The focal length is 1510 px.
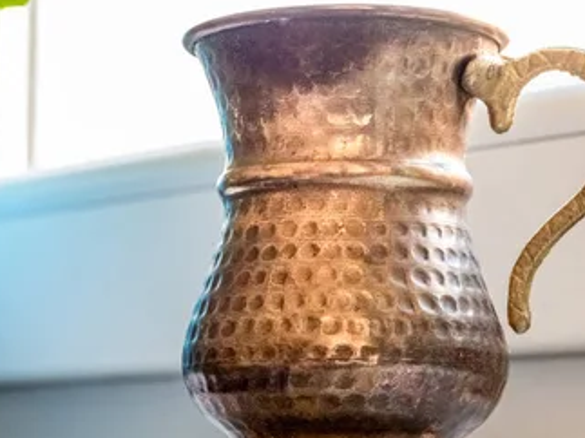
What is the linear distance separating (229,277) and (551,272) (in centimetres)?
17

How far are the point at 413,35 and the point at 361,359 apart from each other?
0.09m

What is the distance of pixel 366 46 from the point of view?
424 millimetres

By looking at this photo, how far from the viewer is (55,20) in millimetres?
853

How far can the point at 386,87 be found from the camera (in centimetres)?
43

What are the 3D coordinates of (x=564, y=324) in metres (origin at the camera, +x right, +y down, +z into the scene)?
(0.10, 0.04, 0.55)

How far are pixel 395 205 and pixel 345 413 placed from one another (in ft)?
0.20

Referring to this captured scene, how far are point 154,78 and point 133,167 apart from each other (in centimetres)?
12

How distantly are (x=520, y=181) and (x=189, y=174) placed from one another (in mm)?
161

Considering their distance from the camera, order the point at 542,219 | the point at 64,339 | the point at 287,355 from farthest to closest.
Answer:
the point at 64,339 > the point at 542,219 > the point at 287,355

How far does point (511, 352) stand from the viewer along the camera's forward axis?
56 centimetres

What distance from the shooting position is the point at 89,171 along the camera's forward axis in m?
0.71

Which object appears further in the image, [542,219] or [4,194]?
[4,194]

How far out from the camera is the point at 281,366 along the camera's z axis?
0.41 metres

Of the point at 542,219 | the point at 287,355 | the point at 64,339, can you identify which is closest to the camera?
the point at 287,355

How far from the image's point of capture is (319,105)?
43cm

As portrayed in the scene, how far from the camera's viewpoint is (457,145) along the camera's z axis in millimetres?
446

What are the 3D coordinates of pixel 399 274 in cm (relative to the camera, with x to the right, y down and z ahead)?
(3, 2, 42)

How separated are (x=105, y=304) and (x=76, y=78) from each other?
0.19 m

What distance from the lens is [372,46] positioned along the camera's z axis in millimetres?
424

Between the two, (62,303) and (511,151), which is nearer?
(511,151)

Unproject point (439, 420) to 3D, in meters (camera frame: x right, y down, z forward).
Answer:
(0.04, 0.06, 0.42)

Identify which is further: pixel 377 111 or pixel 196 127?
pixel 196 127
